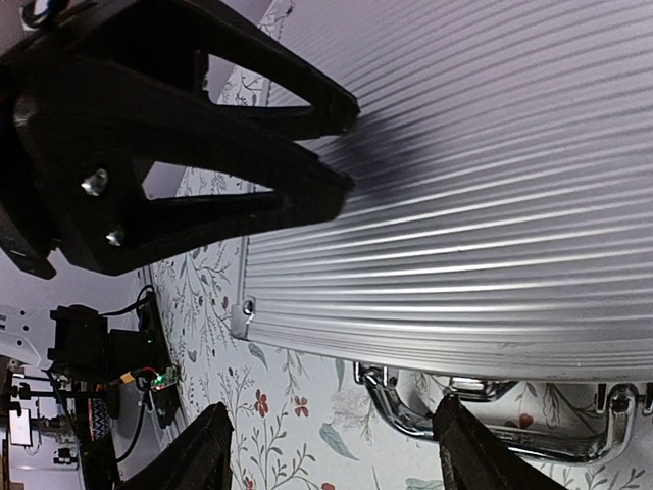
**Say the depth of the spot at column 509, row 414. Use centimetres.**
11.1 cm

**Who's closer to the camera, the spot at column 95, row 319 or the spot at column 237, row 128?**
the spot at column 237, row 128

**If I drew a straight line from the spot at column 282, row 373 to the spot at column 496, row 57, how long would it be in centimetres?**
20.9 cm

